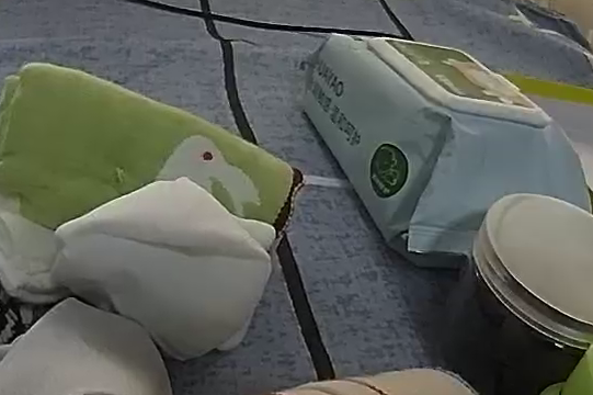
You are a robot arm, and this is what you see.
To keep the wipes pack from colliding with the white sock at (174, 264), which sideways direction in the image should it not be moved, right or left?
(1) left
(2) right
(1) left
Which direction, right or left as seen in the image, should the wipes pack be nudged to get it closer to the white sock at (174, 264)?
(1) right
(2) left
(2) left
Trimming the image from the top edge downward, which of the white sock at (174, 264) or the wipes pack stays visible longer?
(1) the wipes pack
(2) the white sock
(2) the white sock
